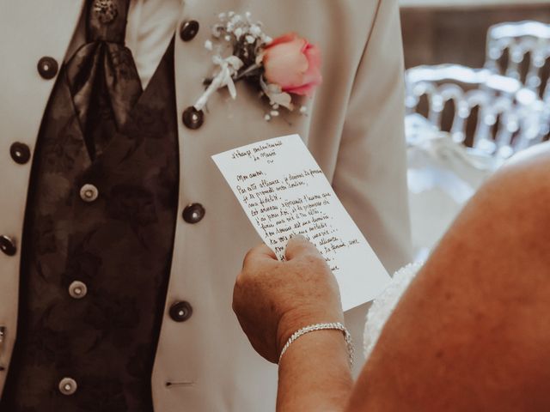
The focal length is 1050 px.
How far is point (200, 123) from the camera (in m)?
1.135
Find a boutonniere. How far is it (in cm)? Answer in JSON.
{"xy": [261, 63], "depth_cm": 113.6}
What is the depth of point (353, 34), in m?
1.181
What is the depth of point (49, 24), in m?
1.143
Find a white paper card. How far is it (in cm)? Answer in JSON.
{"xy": [302, 210], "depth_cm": 102.5}
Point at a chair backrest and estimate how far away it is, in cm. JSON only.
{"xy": [482, 93], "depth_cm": 258.1}
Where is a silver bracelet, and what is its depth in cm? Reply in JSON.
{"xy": [321, 328], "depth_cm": 91.3}
